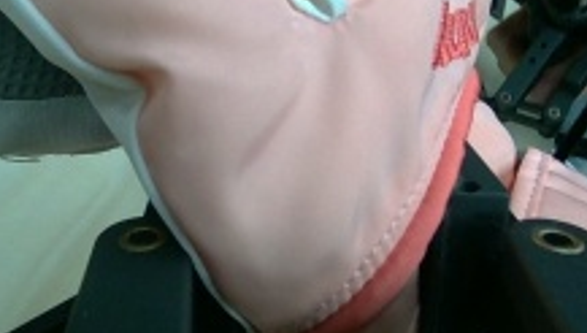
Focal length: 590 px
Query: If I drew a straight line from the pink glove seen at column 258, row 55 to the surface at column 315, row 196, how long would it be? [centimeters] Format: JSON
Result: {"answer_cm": 1.8}
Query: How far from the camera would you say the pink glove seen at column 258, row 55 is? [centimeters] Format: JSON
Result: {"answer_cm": 6.8}
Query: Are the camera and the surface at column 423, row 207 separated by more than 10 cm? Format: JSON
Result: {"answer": false}
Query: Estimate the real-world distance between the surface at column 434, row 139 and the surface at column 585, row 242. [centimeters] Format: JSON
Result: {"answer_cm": 2.2}
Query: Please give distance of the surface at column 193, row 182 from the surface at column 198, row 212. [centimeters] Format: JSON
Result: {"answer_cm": 0.4}
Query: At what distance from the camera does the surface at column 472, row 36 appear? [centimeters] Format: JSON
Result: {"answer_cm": 9.0}
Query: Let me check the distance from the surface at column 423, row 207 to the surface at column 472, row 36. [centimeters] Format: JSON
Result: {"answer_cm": 3.0}
